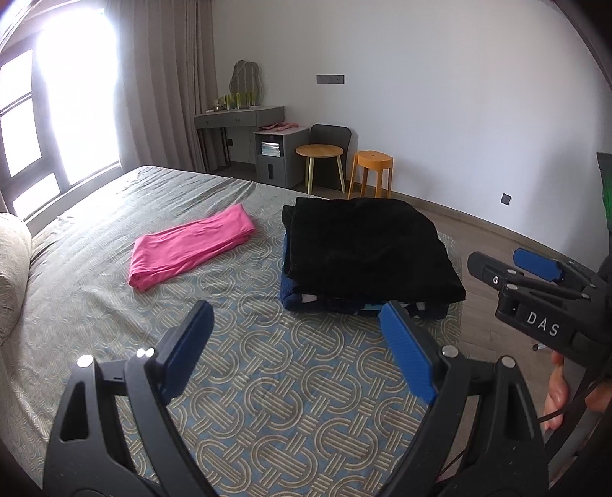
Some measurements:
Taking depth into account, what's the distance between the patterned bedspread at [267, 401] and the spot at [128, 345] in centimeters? 29
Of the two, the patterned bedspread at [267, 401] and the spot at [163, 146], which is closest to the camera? patterned bedspread at [267, 401]
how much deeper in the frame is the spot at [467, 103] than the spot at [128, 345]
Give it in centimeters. 83
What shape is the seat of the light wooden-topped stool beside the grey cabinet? Round and flat
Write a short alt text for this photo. A robot gripper reaches over a bed with folded fabrics on it in a bright bedroom.
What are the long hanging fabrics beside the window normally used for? Blocking light and giving privacy
